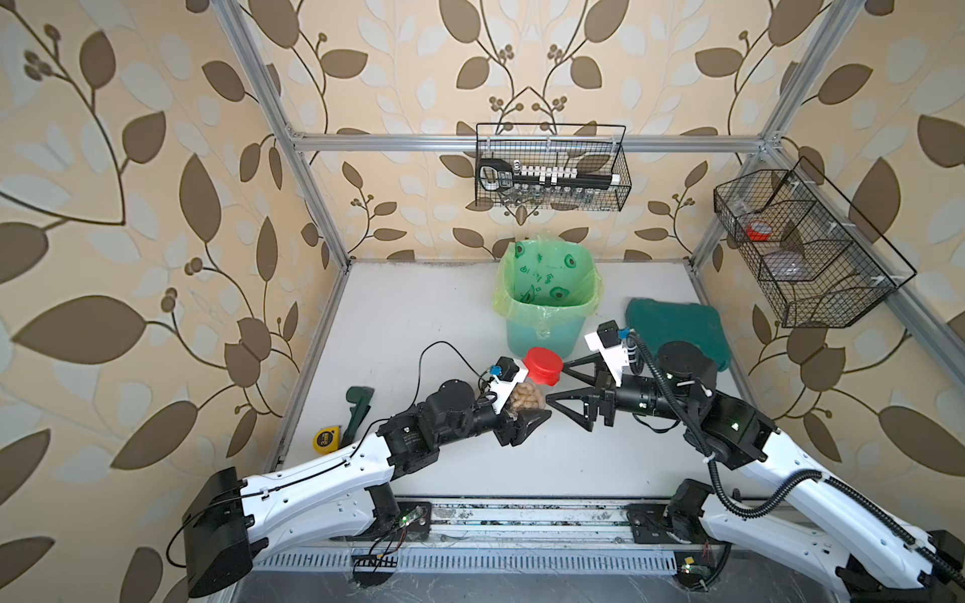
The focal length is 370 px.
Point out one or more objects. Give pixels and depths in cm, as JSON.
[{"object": "aluminium base rail", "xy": [609, 522], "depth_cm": 76.1}, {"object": "red object in basket", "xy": [756, 231], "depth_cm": 81.7}, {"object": "yellow tape measure", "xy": [326, 439], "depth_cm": 84.2}]
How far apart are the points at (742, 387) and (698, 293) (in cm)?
30.7
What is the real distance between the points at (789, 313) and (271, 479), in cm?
84.6
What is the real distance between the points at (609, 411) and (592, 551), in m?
0.382
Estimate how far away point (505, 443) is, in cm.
62.6
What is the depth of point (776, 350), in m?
0.916
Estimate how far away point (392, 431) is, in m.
0.559
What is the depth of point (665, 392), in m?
0.433
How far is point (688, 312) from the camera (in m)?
1.047
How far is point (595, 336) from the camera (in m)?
0.545
